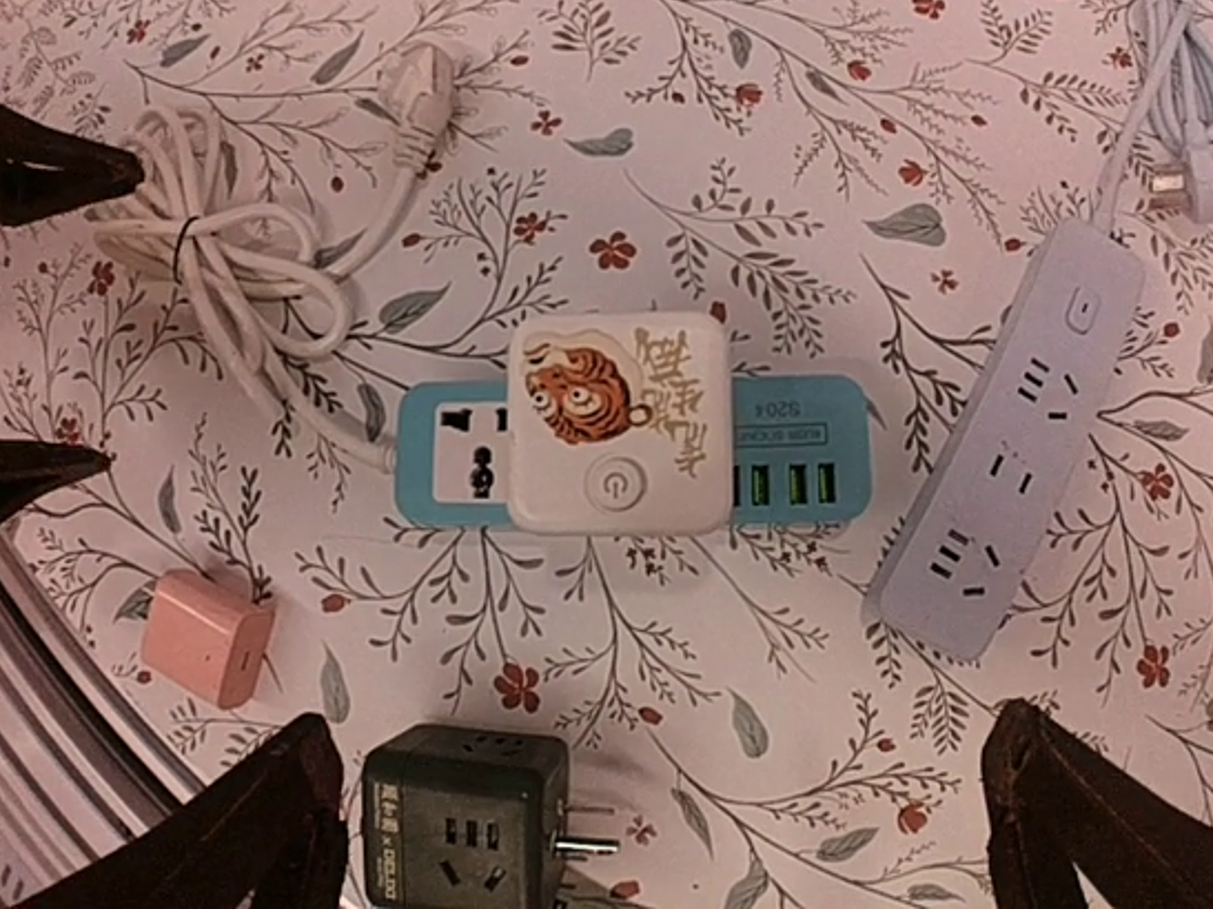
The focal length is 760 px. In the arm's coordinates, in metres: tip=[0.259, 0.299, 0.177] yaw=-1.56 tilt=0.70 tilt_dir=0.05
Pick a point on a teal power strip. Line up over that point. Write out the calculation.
Teal power strip: at (446, 462)
Where the gripper would land: (676, 648)
Offset right in the picture: about -0.074 m
Offset up in the picture: about 0.064 m
Picture right, in the arm's axes = (cos(yaw), sin(yaw)) = (cos(-1.56), sin(-1.56)) = (0.011, -1.000)
Picture up, in the arm's axes = (-sin(yaw), cos(yaw)) = (1.000, 0.011)
Move = offset right * picture right + offset up * picture up = -0.074 * (0.011, -1.000) + 0.064 * (1.000, 0.011) = (0.063, 0.075) m
New position = tip + move = (0.259, 0.299) + (0.063, 0.075) = (0.322, 0.374) m
Distance to move = sqrt(0.063^2 + 0.075^2) = 0.098 m
Lined up already (within 0.02 m)? 0.098 >= 0.02, so no
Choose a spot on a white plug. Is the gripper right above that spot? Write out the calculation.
White plug: at (415, 85)
Where the gripper would land: (676, 648)
Offset right in the picture: about -0.100 m
Offset up in the picture: about 0.218 m
Picture right, in the arm's axes = (cos(yaw), sin(yaw)) = (cos(-1.56), sin(-1.56)) = (0.011, -1.000)
Picture up, in the arm's axes = (-sin(yaw), cos(yaw)) = (1.000, 0.011)
Move = offset right * picture right + offset up * picture up = -0.100 * (0.011, -1.000) + 0.218 * (1.000, 0.011) = (0.217, 0.102) m
New position = tip + move = (0.259, 0.299) + (0.217, 0.102) = (0.476, 0.401) m
Distance to move = sqrt(0.217^2 + 0.102^2) = 0.240 m
Lined up (within 0.02 m)? 0.240 >= 0.02, so no
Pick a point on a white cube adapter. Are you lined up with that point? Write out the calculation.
White cube adapter: at (617, 426)
Where the gripper would land: (676, 648)
Offset right in the picture: about -0.011 m
Offset up in the picture: about 0.062 m
Picture right, in the arm's axes = (cos(yaw), sin(yaw)) = (cos(-1.56), sin(-1.56)) = (0.011, -1.000)
Picture up, in the arm's axes = (-sin(yaw), cos(yaw)) = (1.000, 0.011)
Move = offset right * picture right + offset up * picture up = -0.011 * (0.011, -1.000) + 0.062 * (1.000, 0.011) = (0.062, 0.012) m
New position = tip + move = (0.259, 0.299) + (0.062, 0.012) = (0.321, 0.311) m
Distance to move = sqrt(0.062^2 + 0.012^2) = 0.063 m
Lined up (within 0.02 m)? 0.063 >= 0.02, so no
